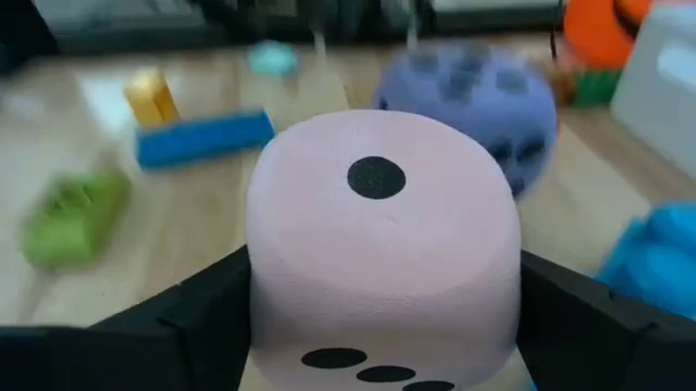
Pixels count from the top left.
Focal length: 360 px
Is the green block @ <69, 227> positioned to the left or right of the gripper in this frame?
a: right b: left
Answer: b
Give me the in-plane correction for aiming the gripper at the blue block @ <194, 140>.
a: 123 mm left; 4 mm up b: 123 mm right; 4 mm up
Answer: a
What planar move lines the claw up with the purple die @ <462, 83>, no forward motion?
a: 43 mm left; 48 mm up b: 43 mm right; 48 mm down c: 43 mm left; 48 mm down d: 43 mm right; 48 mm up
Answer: d
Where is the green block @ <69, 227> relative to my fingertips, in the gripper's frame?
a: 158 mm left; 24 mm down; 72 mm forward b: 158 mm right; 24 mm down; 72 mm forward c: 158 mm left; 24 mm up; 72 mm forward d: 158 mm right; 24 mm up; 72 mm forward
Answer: a
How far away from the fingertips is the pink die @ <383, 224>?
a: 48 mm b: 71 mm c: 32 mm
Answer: c
